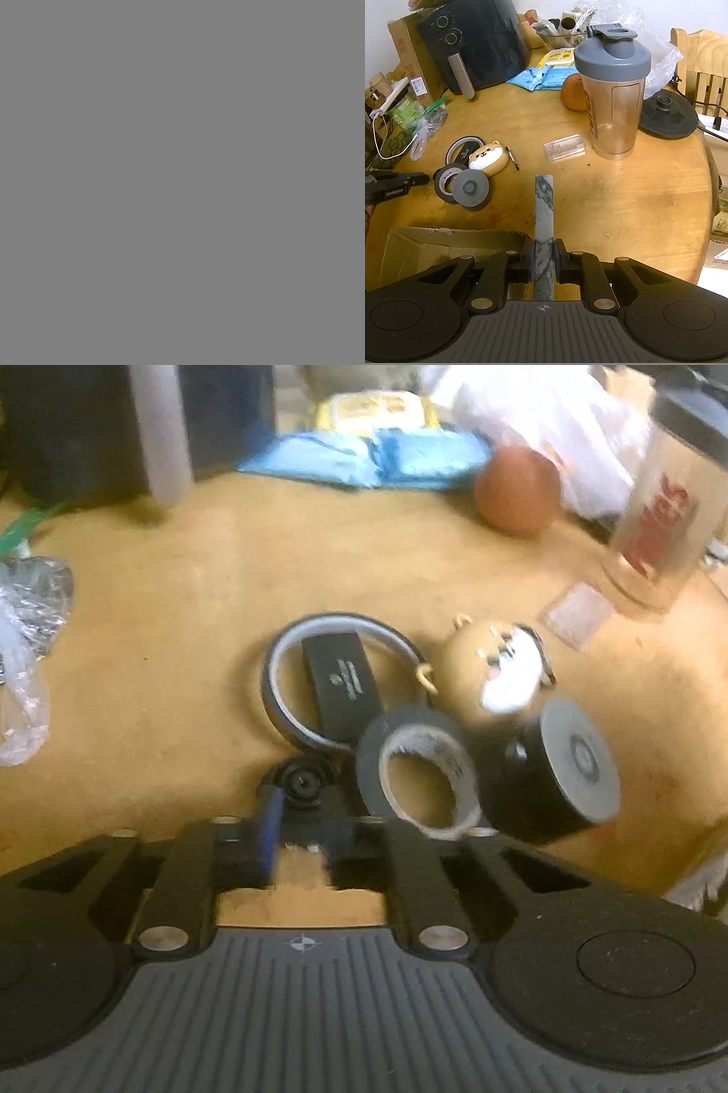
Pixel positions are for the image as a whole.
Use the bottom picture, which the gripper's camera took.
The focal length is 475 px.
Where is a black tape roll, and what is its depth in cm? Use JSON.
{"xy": [417, 775], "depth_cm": 22.1}
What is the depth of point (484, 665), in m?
0.21
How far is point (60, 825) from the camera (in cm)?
19.9
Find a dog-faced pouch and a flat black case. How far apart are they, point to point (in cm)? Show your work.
Dog-faced pouch: pixel (496, 667), depth ≈ 20.8 cm
Flat black case: pixel (344, 683), depth ≈ 23.6 cm
Offset across the image ≈ 7.1 cm
Depth offset = 23.6 - 20.8 = 2.8 cm
Total distance = sqrt(offset across the image^2 + depth offset^2) = sqrt(7.1^2 + 2.8^2) = 7.6 cm
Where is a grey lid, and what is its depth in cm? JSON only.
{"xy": [582, 758], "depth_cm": 17.3}
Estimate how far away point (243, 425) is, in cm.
37.6
